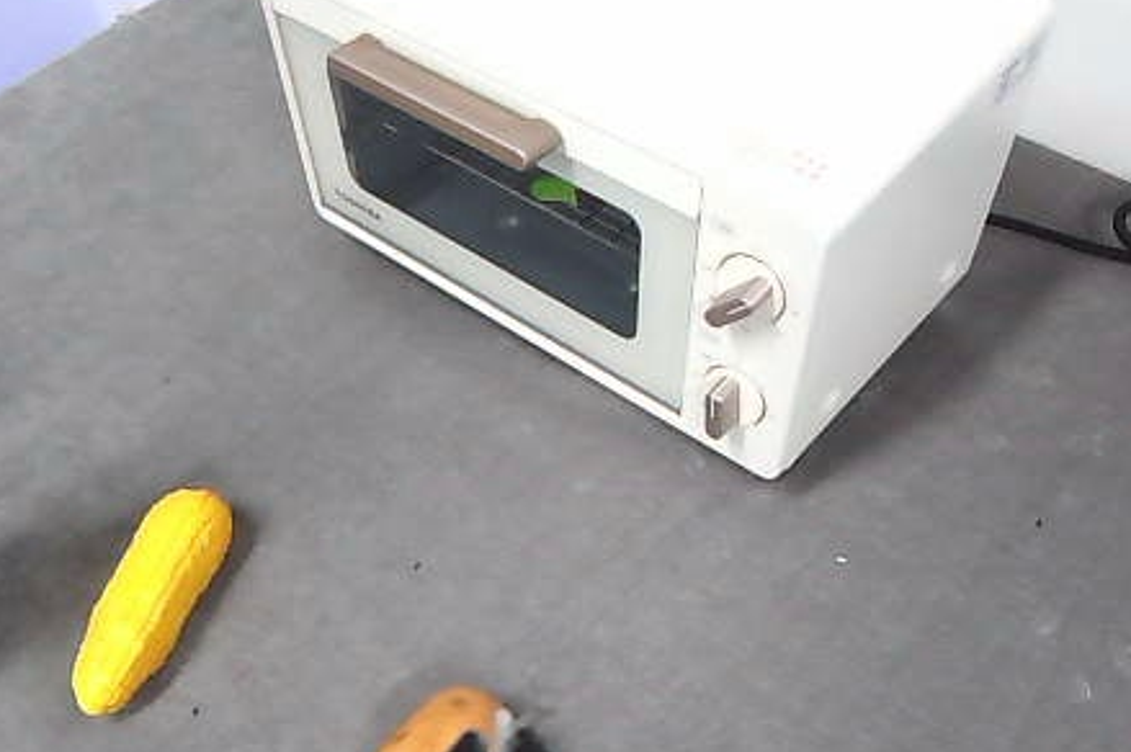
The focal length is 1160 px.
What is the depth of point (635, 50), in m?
0.557
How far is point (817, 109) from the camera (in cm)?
52.6
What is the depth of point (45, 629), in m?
0.631
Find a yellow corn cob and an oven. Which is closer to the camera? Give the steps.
Yellow corn cob: pixel (155, 598), depth ~ 59.6 cm
Oven: pixel (663, 155), depth ~ 52.1 cm
Depths: 52.1 < 59.6
Closer to the camera: oven
